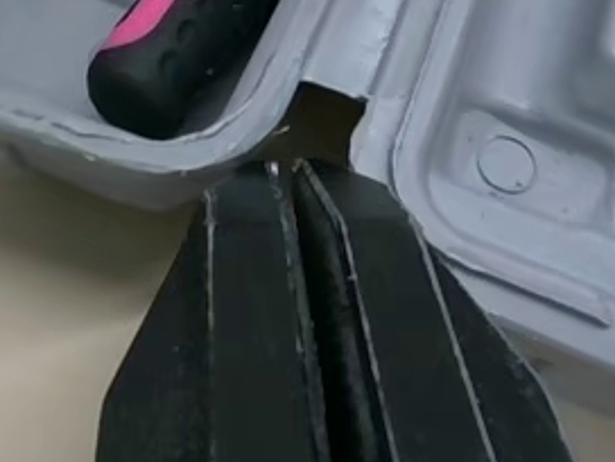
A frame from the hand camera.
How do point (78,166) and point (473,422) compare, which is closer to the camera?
Point (473,422)
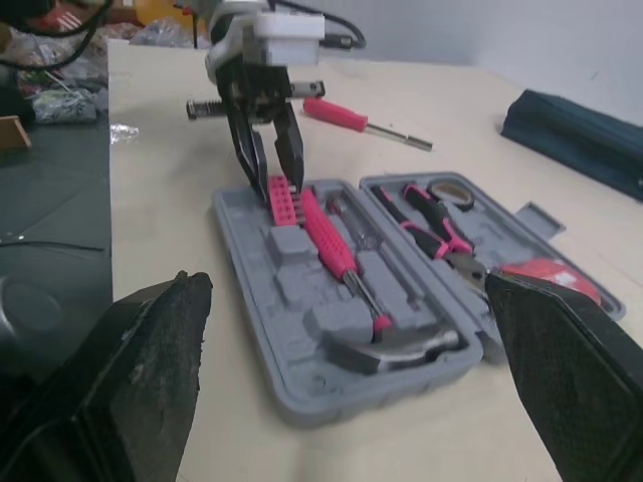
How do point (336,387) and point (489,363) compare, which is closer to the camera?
Point (336,387)
